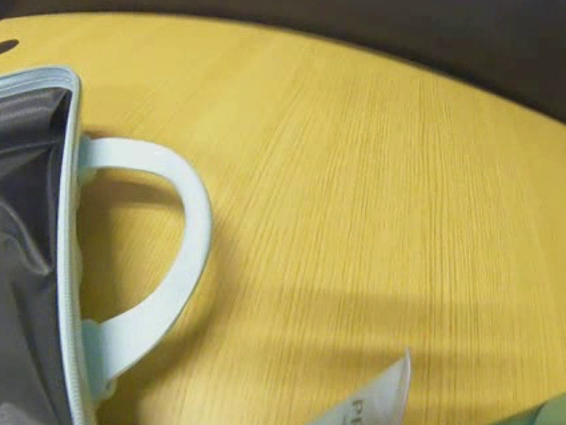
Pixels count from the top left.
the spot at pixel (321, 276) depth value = 25.1 centimetres
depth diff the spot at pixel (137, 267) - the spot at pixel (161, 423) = 6.4 centimetres
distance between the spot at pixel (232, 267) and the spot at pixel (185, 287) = 6.4 centimetres
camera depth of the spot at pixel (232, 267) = 24.8 centimetres
